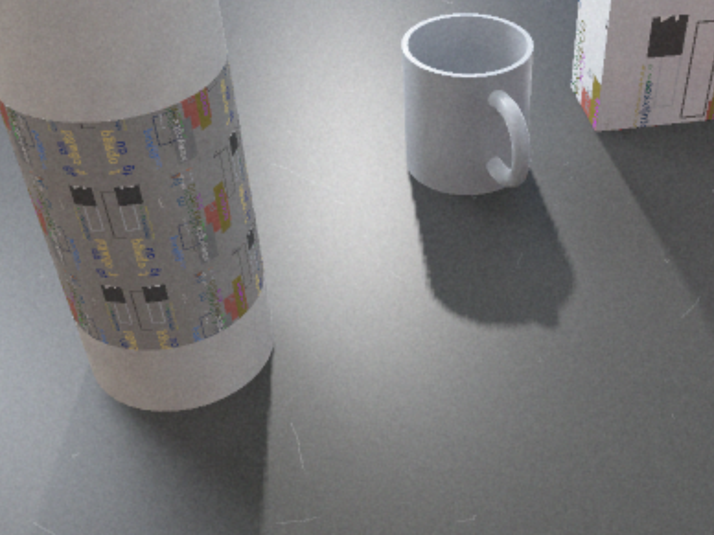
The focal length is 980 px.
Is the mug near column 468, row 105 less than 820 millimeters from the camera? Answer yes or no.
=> yes
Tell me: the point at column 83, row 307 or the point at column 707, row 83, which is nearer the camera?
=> That would be the point at column 83, row 307.
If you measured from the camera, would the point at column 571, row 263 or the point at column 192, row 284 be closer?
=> The point at column 192, row 284 is closer.
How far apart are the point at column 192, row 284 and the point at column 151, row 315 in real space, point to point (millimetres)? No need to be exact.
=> Best guess: 22 millimeters.
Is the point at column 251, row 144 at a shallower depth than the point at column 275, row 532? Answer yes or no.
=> no
